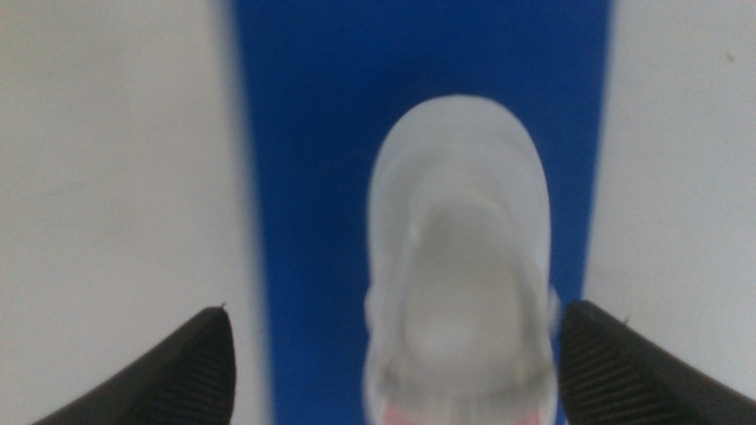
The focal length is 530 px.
Can you confirm the shoe at pixel column 461, row 360 lies to the right of the end effector?
Answer: Yep.
Is the gripper going to be short of the shoe at pixel column 461, row 360 even after moving 19 mm in the direction it points?
Answer: Yep.
Tell me the up/down offset of the shoe at pixel column 461, row 360 relative to the end effector's line of sight in the wrist image. (in mm)
Answer: Down 38 mm.
